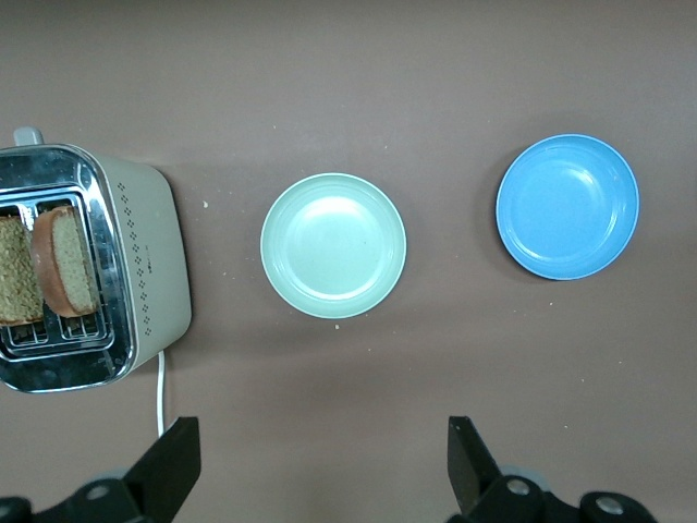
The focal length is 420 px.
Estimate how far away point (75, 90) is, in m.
0.566
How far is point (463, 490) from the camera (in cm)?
13.0
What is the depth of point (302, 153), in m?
0.580
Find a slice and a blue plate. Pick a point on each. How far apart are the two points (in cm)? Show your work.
Slice: pixel (59, 250), depth: about 38.0 cm
Blue plate: pixel (567, 202), depth: about 58.2 cm
Gap in the image plane: about 57.0 cm
Depth gap = 58.2 - 38.0 = 20.2 cm
Distance = sqrt(gap in the image plane^2 + depth gap^2) = sqrt(57.0^2 + 20.2^2) = 60.5 cm
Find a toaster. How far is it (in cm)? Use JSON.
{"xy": [122, 201], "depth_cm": 43.7}
